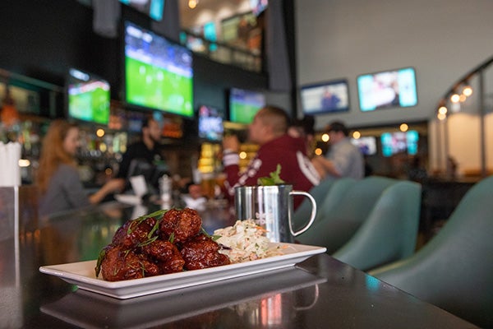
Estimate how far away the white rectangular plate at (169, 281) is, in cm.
67.9
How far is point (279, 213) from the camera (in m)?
1.07
